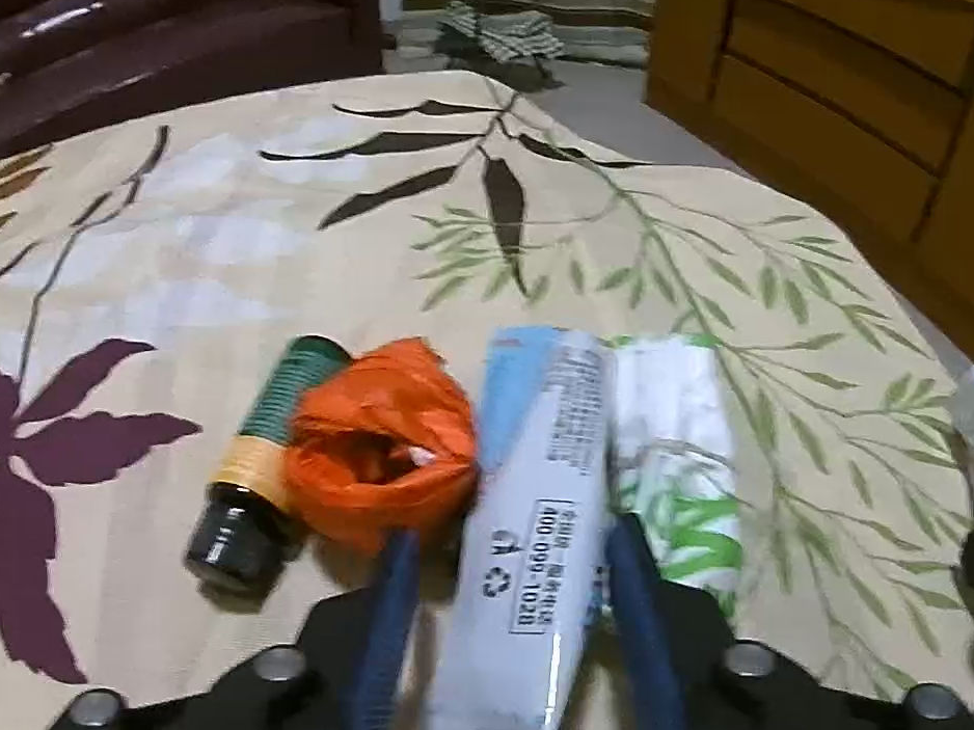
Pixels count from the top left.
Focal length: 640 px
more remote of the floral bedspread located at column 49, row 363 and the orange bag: The floral bedspread.
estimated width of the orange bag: 44mm.
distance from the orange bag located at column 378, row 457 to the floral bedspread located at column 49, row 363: 147mm.
